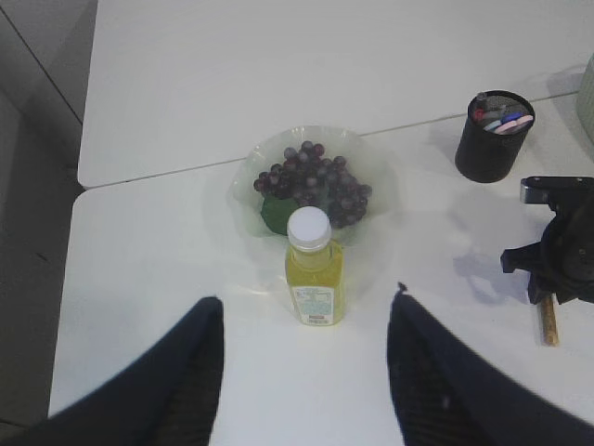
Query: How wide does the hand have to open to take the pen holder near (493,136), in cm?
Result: Probably around 7.9 centimetres.
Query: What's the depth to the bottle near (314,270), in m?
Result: The depth is 0.457 metres.
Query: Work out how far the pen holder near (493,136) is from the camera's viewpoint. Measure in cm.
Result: About 58.2 centimetres.
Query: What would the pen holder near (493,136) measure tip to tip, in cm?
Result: Best guess, 12.8 centimetres.
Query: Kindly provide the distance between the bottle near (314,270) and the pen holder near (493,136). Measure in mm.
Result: Close to 305 millimetres.
